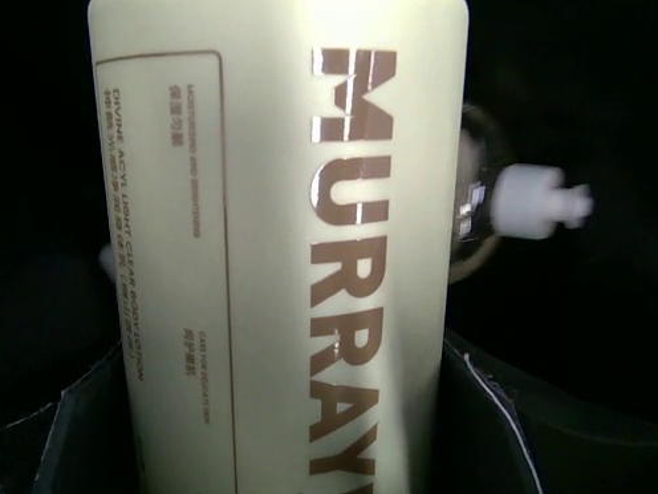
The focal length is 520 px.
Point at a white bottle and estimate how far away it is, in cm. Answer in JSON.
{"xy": [273, 71], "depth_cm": 7.2}
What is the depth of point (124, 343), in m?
0.101
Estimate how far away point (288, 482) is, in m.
0.089
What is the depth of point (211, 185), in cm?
7.7
